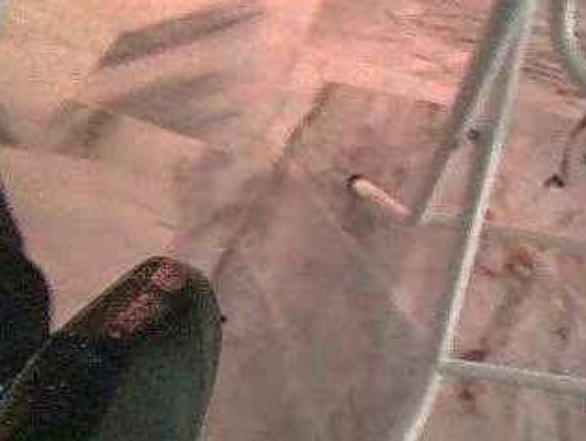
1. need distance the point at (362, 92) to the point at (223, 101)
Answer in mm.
242
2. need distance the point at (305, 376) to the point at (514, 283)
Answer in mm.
326
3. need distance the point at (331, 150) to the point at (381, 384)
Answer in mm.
436
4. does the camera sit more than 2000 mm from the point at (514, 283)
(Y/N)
N
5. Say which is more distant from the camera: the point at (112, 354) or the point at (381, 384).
point at (381, 384)
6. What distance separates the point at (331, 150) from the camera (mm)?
1206
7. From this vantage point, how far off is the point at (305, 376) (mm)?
904
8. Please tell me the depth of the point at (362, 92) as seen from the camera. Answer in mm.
1327
